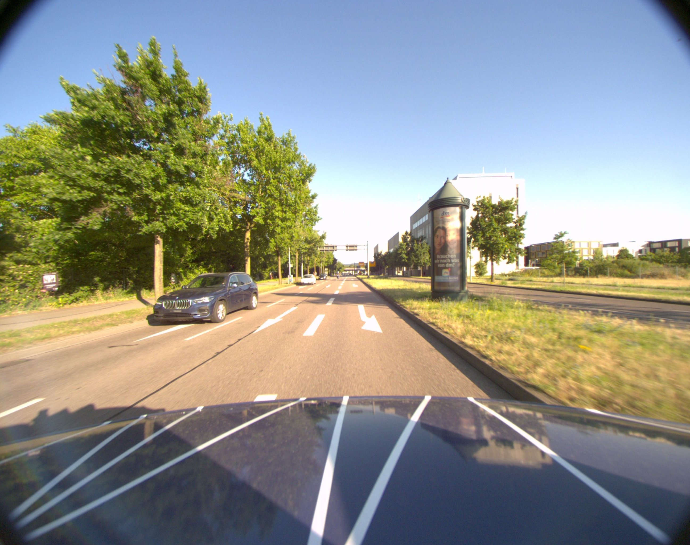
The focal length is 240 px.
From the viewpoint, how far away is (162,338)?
7024mm

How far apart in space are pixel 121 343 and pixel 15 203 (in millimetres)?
13855

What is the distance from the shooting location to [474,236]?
28.7 meters

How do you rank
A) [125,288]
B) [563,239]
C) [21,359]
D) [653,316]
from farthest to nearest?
[563,239] → [125,288] → [653,316] → [21,359]

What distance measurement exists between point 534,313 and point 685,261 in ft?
289

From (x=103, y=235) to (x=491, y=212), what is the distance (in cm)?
3358

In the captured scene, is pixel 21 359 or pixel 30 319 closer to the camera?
pixel 21 359

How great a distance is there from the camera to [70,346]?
20.3 ft

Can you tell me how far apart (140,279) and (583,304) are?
25508 mm

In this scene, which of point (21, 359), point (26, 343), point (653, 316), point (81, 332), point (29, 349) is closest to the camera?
point (21, 359)

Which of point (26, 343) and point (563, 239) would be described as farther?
point (563, 239)

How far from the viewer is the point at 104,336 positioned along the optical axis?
7.06 m

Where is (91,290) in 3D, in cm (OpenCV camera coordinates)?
(-1346, 83, 1278)

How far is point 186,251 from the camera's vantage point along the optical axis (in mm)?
19095

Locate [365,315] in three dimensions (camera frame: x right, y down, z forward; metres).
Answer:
(0.72, 1.54, 9.27)

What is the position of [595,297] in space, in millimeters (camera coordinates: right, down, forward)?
(16260, 1445, 15841)

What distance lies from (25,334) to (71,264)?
26.5ft

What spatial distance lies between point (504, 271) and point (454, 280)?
5918cm

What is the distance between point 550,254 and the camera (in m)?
20.3

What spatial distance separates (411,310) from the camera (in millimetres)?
8642

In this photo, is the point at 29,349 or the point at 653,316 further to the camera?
the point at 653,316

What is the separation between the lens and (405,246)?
6620 cm

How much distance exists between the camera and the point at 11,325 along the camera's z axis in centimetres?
847
